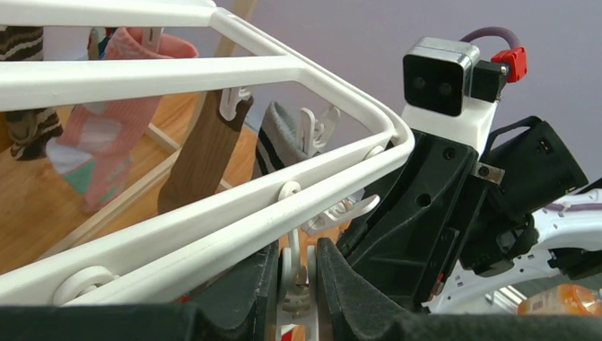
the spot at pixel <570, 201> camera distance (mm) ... 421
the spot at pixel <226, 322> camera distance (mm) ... 66
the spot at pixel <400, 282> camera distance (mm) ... 232
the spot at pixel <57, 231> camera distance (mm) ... 565
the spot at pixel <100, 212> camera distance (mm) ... 598
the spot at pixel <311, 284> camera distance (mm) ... 131
